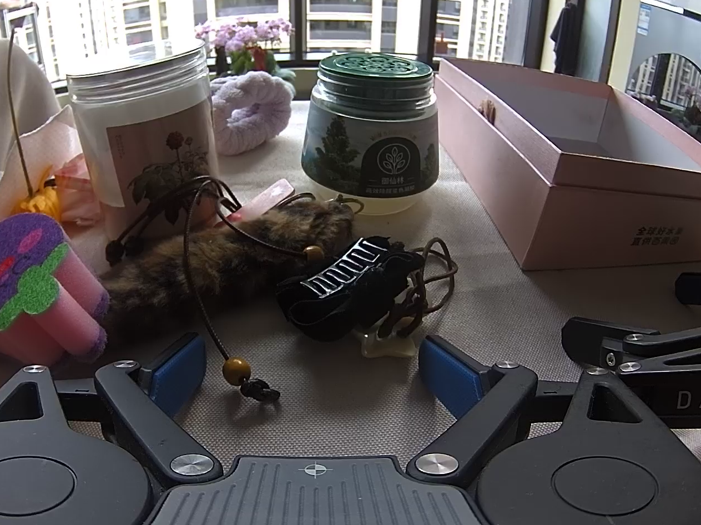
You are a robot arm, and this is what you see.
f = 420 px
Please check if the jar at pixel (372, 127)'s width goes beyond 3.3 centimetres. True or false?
true
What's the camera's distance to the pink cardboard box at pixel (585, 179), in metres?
0.163 metres
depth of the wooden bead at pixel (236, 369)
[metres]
0.138 metres
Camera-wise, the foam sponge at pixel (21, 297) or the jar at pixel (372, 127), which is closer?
the foam sponge
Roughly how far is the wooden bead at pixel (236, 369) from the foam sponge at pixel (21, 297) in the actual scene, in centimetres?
8.4 centimetres
